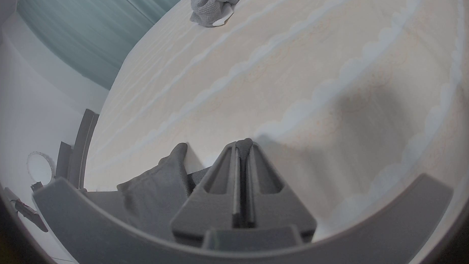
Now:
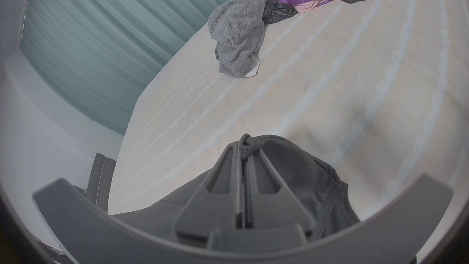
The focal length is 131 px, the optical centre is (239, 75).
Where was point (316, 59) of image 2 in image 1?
[293, 8]
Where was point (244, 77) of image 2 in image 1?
[212, 25]
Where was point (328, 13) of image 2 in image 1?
out of view
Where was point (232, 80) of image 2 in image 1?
[201, 29]
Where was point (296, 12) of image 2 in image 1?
out of view
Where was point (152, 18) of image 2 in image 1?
out of view
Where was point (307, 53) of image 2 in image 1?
[284, 3]
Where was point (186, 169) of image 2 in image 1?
[139, 116]
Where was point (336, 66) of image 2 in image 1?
[314, 17]
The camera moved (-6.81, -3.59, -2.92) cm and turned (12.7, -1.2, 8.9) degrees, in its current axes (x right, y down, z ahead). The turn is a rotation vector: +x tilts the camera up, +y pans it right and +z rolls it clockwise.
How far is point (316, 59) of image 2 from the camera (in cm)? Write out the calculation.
In image 1: (293, 8)
Lens distortion: too large to triangulate
Estimated depth ~ 20.5 cm
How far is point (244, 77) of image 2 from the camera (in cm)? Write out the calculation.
In image 1: (212, 25)
Lens distortion: small
Without the rotation = (212, 25) rotated by (-12.7, 1.2, -8.9) degrees = (211, 60)
Shift in x = 211 - 244 = -33 px
Pixels from centre = 211 - 239 = -28 px
Depth = (focal length * move right - pixels from centre * move ahead) / shift = (131 * (-6.81) - (-28) * (-2.92)) / (-33) = (-892.11 - 81.76) / (-33) = -973.87 / (-33) = 29.5 cm
